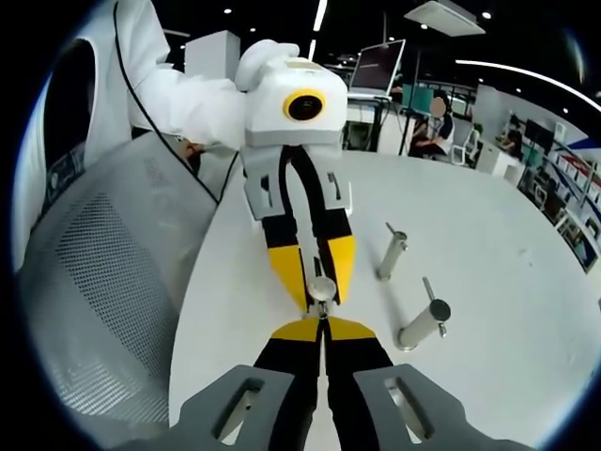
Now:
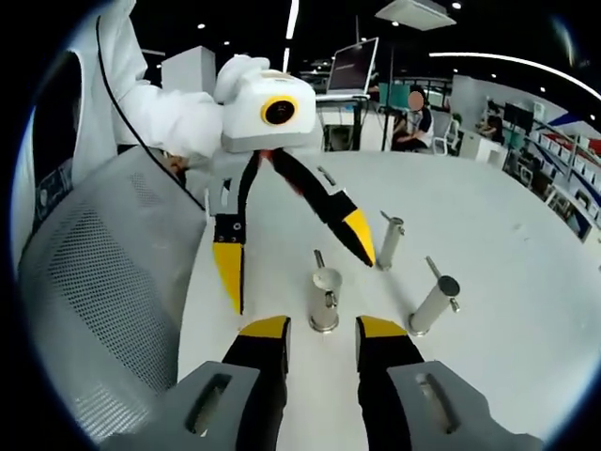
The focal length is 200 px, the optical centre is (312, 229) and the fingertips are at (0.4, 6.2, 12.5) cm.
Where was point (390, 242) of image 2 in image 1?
[391, 255]
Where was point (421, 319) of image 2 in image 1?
[410, 335]
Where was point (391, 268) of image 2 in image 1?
[389, 279]
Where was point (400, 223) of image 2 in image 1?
[403, 238]
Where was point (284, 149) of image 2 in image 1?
[303, 147]
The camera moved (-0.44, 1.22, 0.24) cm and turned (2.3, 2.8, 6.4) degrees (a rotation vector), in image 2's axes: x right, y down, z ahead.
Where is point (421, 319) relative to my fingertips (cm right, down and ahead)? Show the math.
In image 1: (410, 335)
Lens distortion: too large to triangulate
Depth ≈ 13.5 cm
Right of the camera ≈ 8.9 cm
Down from the camera ≈ 7.4 cm
From the fingertips = (right, down, depth) - fingertips = (8.9, 7.4, 13.5) - (0.4, 6.2, 12.5) = (8.5, 1.2, 1.0) cm
Between the fingers? no
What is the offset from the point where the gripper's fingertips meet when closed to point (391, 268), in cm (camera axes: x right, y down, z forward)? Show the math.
In image 1: (389, 279)
Lens distortion: too large to triangulate
Depth ≈ 21.0 cm
Right of the camera ≈ 8.8 cm
Down from the camera ≈ 4.3 cm
From the fingertips = (right, down, depth) - fingertips = (8.8, 4.3, 21.0) - (0.4, 6.2, 12.5) = (8.4, -1.9, 8.5) cm
Between the fingers? no
